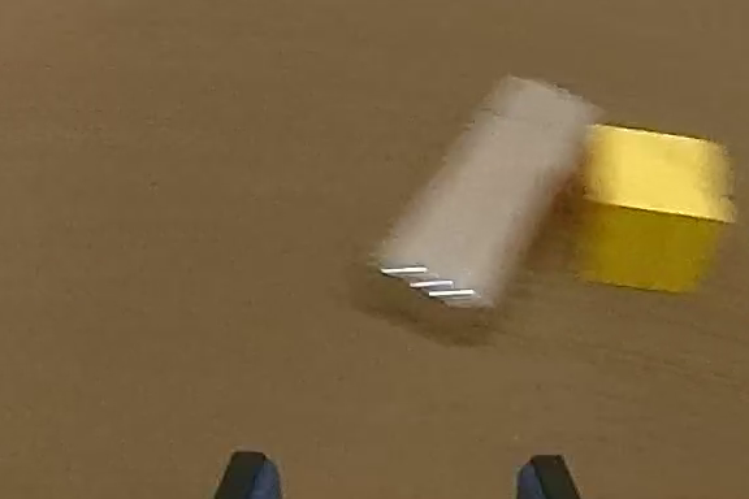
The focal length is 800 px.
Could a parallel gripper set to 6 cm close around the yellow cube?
yep
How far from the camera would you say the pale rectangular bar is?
approx. 20.0 cm
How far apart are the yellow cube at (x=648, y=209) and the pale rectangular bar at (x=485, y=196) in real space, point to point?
approx. 4.1 cm
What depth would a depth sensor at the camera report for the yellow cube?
approx. 18.3 cm
